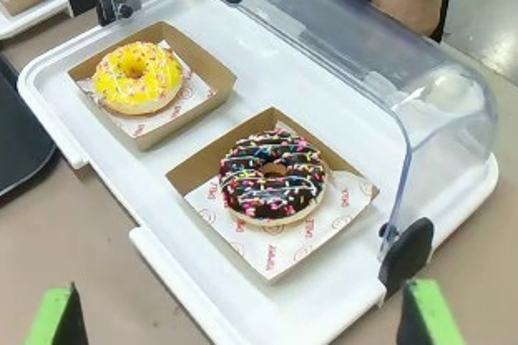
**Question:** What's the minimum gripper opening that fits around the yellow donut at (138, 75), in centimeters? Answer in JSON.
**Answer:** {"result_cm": 9.3}

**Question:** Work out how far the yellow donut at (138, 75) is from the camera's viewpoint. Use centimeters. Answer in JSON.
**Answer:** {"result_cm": 63.6}

